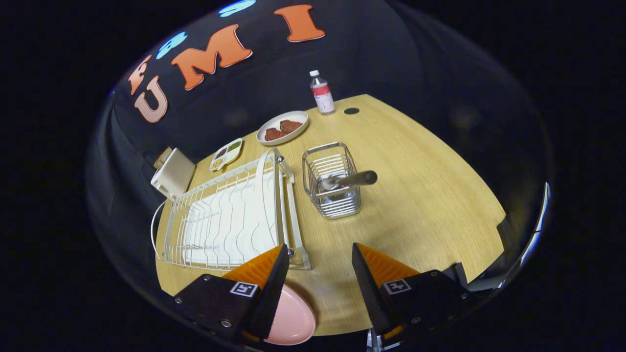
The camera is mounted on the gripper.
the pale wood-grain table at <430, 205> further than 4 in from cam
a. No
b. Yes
b.
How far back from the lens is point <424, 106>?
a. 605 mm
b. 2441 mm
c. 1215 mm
a.
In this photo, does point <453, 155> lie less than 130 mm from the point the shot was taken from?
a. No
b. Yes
a.
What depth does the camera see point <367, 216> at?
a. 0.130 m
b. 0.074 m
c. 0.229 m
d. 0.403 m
c.
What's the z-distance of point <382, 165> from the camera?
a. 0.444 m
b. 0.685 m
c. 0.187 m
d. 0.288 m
d.
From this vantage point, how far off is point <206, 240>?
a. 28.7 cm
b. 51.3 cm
a.
